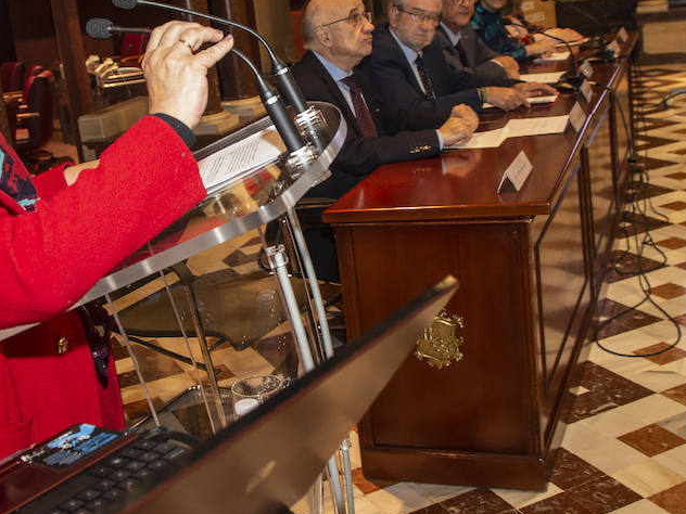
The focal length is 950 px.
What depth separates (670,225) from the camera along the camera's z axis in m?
5.51

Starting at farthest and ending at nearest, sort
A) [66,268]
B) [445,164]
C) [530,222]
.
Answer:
[445,164] → [530,222] → [66,268]

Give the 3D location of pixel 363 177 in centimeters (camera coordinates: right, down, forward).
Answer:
(7, -30, 352)

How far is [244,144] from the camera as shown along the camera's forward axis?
118 cm

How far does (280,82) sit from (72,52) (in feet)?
25.0

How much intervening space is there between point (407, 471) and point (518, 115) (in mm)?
1840

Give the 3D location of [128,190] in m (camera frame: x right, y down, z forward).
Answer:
(-0.21, -0.07, 0.91)

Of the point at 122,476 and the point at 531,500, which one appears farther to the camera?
the point at 531,500

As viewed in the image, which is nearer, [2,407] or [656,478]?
[2,407]

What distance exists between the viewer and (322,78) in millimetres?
3701

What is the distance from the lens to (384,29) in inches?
175

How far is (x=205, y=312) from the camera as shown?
1.91 m

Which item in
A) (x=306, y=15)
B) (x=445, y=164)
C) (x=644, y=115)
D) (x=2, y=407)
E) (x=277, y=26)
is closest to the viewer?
(x=2, y=407)

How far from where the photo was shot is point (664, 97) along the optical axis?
9.60 metres

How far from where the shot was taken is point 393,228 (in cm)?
279

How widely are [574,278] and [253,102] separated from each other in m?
4.43

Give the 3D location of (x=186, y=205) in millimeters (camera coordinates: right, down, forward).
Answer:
(-161, -53, 959)

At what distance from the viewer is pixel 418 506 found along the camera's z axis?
2.93 meters

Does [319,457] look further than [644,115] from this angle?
No

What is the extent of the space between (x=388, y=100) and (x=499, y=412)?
5.74 feet

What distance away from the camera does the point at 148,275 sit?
36.3 inches

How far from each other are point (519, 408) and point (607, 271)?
213 cm

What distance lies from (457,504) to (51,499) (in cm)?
214
